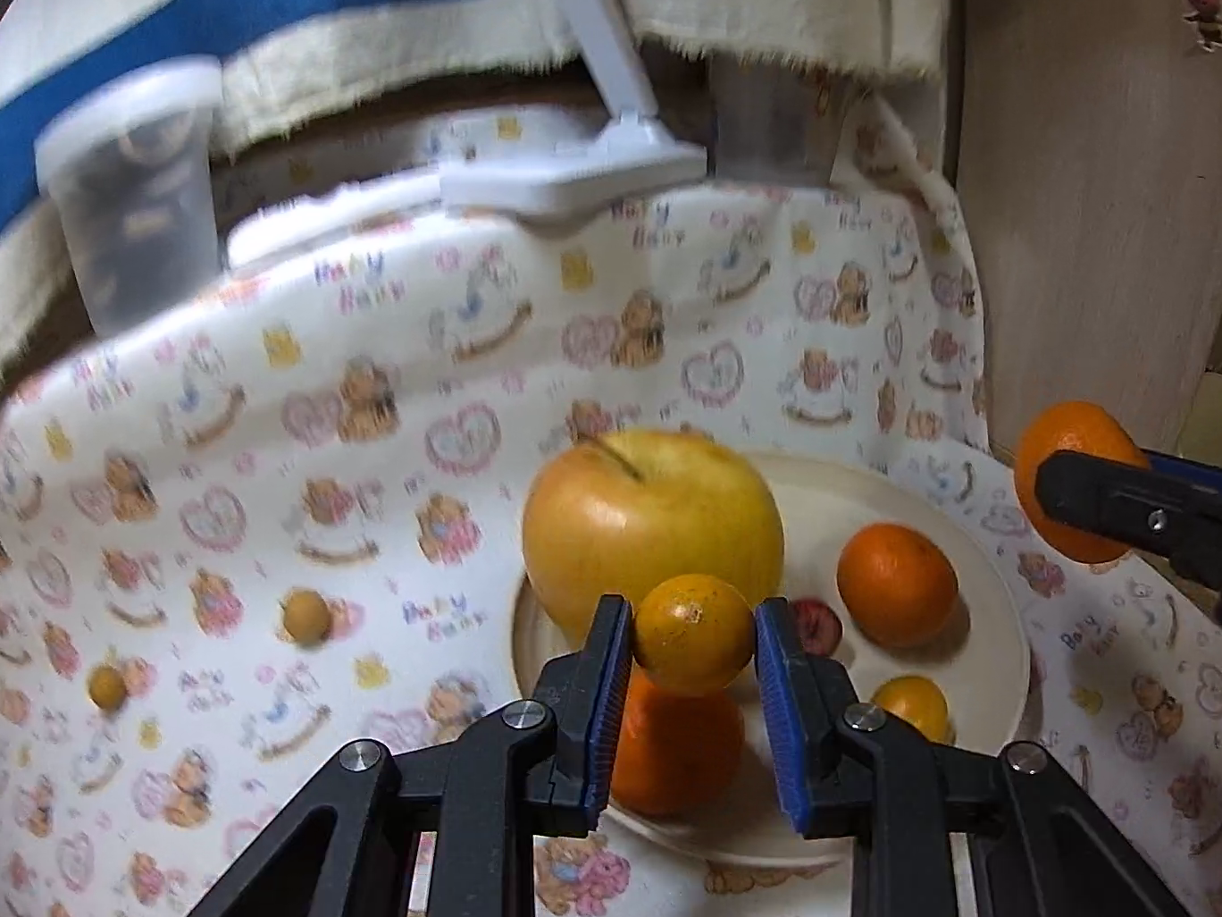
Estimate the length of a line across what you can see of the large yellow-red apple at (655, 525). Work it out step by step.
True size ≈ 8.2 cm
Opposite edges: (524, 556), (773, 498)
Size in the image = sqrt((773 - 524)^2 + (556 - 498)^2) = 256 px
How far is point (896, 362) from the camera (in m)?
0.330
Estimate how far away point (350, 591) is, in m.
0.219
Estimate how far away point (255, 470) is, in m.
0.187
